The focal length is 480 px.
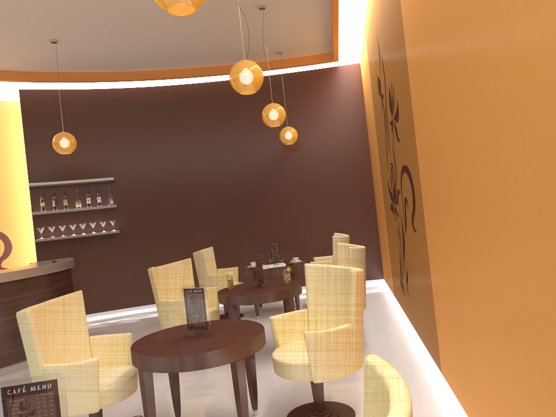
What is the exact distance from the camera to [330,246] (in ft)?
27.2

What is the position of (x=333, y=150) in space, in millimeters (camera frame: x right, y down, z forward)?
(946, -1002, 8269)

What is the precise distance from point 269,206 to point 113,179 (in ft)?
8.58

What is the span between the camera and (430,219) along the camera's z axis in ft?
11.0

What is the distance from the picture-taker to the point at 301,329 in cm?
362

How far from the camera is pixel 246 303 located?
457 centimetres

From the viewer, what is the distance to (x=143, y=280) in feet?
26.7

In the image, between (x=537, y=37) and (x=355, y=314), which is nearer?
(x=537, y=37)

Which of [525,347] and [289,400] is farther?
[289,400]

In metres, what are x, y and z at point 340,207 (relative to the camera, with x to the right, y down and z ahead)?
(1.07, -0.02, 8.26)

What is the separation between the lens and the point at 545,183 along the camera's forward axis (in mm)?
1455

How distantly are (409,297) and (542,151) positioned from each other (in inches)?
150

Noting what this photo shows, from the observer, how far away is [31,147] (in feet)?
25.1

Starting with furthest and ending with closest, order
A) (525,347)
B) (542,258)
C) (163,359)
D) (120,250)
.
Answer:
(120,250) → (163,359) → (525,347) → (542,258)

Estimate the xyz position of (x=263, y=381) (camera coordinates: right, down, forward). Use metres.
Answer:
(-0.13, 1.49, 4.13)

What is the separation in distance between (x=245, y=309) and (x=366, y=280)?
2.22m

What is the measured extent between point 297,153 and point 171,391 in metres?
5.46

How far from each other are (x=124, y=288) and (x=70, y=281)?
5.68ft

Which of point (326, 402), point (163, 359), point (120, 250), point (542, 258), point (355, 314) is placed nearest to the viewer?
point (542, 258)

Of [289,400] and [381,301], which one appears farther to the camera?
[381,301]

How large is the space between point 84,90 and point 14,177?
6.26 ft

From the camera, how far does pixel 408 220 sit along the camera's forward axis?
4501 mm

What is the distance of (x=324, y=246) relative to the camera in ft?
27.2
